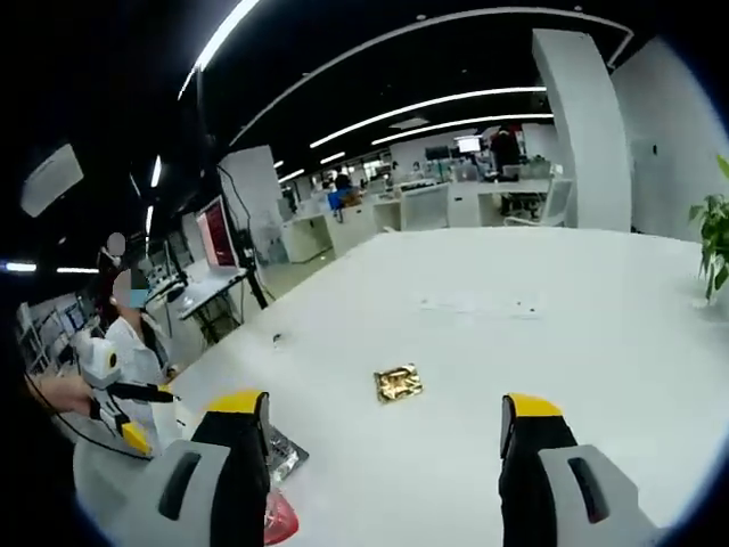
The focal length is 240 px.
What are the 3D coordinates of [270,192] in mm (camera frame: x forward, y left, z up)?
(4255, 2203, 1875)

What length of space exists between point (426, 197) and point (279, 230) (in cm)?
303.8

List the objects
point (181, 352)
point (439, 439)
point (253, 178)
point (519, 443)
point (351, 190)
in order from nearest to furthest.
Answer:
point (519, 443) < point (439, 439) < point (181, 352) < point (351, 190) < point (253, 178)

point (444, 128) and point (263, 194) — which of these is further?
point (444, 128)

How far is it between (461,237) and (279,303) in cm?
68.3

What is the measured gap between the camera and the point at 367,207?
2.641 meters

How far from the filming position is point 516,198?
296.4 centimetres

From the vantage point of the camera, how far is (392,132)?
485.0 centimetres

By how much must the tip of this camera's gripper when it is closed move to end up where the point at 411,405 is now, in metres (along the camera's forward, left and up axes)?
(0.160, -0.032, -0.104)

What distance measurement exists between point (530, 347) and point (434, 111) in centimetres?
567.2

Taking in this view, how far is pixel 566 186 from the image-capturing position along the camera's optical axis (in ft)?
4.064

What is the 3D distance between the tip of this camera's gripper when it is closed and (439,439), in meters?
0.172

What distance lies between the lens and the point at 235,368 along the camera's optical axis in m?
0.440

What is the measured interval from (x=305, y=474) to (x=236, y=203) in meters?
4.673

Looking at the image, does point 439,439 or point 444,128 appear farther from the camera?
point 444,128

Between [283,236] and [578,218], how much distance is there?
4265mm

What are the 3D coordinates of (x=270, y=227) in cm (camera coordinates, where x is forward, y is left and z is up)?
(420.9, 209.8, 110.3)

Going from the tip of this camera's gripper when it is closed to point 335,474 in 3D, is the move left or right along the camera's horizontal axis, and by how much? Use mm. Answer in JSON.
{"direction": "left", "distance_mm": 62}

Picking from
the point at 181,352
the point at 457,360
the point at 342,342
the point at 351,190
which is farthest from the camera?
the point at 351,190

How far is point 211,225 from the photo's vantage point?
2.183 feet

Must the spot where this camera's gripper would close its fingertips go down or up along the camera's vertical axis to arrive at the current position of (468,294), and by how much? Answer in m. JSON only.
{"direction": "up", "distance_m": 0.033}

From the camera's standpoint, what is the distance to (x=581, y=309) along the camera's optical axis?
1.102 ft

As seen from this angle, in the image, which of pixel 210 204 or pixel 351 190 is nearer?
pixel 210 204

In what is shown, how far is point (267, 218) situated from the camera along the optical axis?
13.967 ft

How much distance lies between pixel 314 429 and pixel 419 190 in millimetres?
1705

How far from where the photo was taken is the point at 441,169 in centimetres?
464.6

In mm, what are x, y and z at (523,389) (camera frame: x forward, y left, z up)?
(254, -190, -138)
